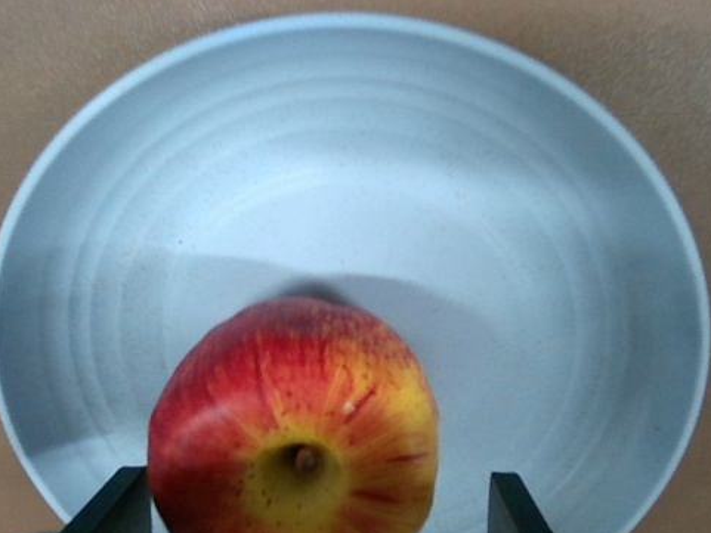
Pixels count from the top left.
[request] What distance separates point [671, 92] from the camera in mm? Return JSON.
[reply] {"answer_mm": 156}
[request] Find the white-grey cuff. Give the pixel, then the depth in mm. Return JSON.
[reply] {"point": null, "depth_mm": null}
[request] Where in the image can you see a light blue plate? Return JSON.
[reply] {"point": [101, 223]}
